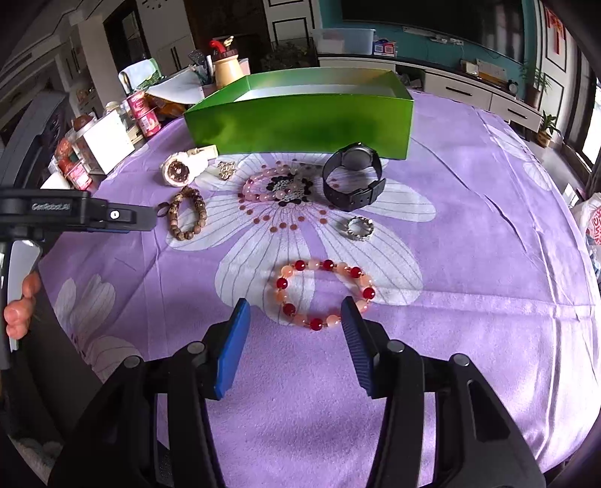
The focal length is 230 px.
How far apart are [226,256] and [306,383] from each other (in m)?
0.111

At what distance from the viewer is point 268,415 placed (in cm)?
10.1

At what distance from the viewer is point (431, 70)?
113.0 centimetres

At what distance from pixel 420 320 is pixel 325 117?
0.206 metres

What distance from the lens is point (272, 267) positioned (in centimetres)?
16.5

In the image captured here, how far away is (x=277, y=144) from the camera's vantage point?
0.838ft

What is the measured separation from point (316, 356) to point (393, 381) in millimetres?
68

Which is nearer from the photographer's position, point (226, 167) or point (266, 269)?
point (266, 269)

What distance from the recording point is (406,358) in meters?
0.066

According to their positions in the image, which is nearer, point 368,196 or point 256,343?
point 256,343

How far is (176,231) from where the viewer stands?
0.196 metres

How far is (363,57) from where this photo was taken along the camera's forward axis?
1.263m

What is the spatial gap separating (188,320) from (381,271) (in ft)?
0.457

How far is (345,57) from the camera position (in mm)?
1306

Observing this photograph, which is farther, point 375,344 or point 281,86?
point 281,86

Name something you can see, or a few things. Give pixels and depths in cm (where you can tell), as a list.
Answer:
- red bead bracelet [325, 292]
- beige bottle [227, 67]: 37.8 cm
- pink bead bracelet [278, 186]
- silver ring [360, 227]
- cream watch [180, 169]: 23.9 cm
- brown bead bracelet [188, 219]

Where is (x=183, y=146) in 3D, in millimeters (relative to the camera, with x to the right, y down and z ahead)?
(-191, -165, 332)

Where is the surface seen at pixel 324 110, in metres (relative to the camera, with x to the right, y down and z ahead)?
(0.028, -0.136, 0.206)
